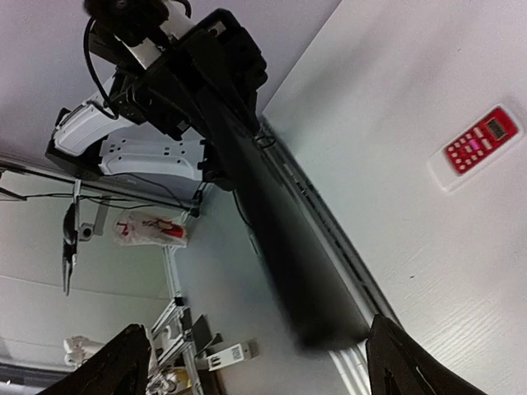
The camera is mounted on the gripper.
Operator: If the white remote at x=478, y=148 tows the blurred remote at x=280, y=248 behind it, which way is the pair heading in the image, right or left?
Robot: Right.
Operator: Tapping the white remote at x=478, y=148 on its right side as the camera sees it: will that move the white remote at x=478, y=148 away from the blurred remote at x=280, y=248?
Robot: No.
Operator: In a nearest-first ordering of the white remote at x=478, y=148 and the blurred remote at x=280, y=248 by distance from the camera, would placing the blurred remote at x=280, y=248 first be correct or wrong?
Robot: Correct.
